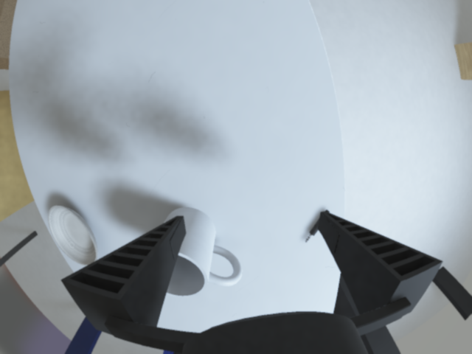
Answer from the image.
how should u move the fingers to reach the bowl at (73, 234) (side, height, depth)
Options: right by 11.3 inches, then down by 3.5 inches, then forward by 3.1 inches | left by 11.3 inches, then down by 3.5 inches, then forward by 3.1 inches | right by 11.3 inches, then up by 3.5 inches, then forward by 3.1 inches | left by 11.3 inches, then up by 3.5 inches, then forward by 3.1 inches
left by 11.3 inches, then down by 3.5 inches, then forward by 3.1 inches
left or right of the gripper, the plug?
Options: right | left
right
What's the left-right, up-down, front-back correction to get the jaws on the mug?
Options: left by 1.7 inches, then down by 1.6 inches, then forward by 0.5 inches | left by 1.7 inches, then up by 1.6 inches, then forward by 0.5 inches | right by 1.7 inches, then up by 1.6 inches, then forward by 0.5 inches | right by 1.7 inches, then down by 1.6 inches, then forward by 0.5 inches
left by 1.7 inches, then down by 1.6 inches, then forward by 0.5 inches
